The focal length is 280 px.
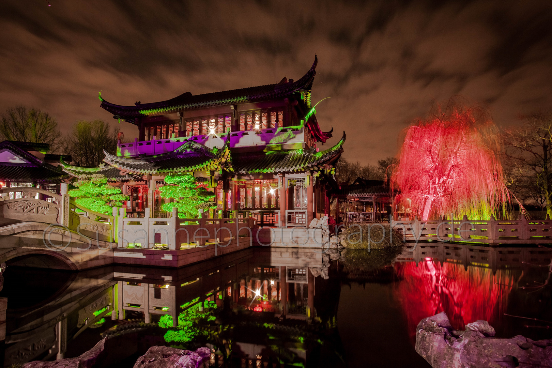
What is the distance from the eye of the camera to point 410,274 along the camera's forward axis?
316 inches

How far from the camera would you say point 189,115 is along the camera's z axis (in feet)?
55.1

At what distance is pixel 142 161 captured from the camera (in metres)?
14.2

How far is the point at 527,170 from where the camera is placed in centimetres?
1980

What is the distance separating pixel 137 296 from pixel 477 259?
11319mm

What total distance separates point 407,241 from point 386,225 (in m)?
2.66

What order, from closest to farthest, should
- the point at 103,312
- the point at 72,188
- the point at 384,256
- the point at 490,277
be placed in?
the point at 103,312 → the point at 490,277 → the point at 384,256 → the point at 72,188

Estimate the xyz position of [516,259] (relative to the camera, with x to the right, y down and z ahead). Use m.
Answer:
(8.97, 2.82, 10.48)

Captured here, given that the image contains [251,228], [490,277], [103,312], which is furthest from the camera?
[251,228]

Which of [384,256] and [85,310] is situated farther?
[384,256]

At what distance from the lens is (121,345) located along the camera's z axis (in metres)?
3.90

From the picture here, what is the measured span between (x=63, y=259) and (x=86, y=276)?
0.91m

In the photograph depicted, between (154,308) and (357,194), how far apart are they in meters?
23.4

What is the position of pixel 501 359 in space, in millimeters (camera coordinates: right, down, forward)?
(2084, 1621, 2592)

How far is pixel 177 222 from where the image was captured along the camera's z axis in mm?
8930

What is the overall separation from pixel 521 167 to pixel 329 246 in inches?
675

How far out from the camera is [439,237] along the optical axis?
15.8 m

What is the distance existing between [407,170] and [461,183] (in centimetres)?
267

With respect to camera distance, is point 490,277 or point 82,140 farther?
point 82,140

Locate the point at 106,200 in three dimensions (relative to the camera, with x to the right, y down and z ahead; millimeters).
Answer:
(-7311, 697, 12062)

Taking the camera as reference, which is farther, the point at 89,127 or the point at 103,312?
the point at 89,127

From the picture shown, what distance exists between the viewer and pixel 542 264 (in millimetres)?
9695

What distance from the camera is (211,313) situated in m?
5.00
